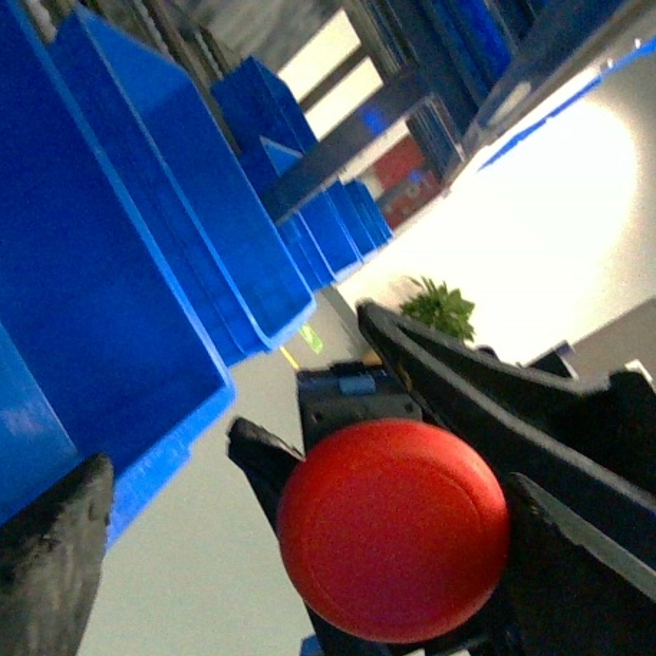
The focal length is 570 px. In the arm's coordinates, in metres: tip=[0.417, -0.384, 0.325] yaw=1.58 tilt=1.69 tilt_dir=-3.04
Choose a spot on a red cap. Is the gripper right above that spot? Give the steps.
Red cap: at (394, 530)
Spot straight below the gripper: (300, 472)
Error right in the image ≈ 0.012 m
Error up in the image ≈ -0.012 m
Image right, in the arm's axes = (cos(yaw), sin(yaw)) = (cos(1.58), sin(1.58)) = (-0.009, 1.000)
Image up, in the arm's axes = (-sin(yaw), cos(yaw)) = (-1.000, -0.009)
Move = error right × image right + error up × image up = 0.012 × (-0.009, 1.000) + (-0.012) × (-1.000, -0.009) = (0.012, 0.012) m
Target = tip + move = (0.417, -0.384) + (0.012, 0.012) = (0.429, -0.372) m
Length of the move = √(0.012² + 0.012²) = 0.017 m
Lined up (within 0.02 m)? 0.017 < 0.02, so yes
